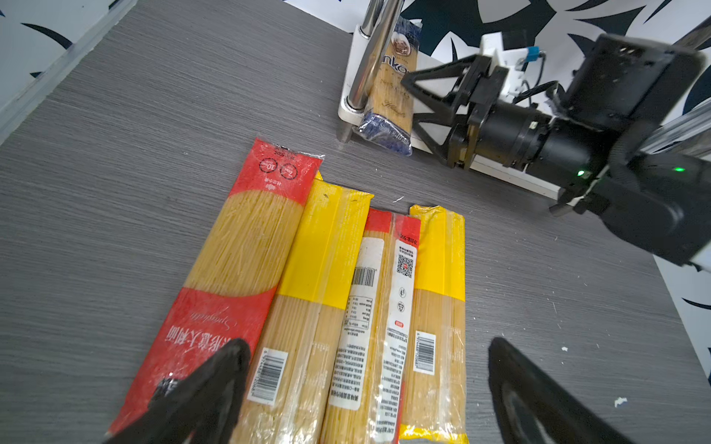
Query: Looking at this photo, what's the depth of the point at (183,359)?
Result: 0.203 metres
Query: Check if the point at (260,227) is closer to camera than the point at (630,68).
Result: no
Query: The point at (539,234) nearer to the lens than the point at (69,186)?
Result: no
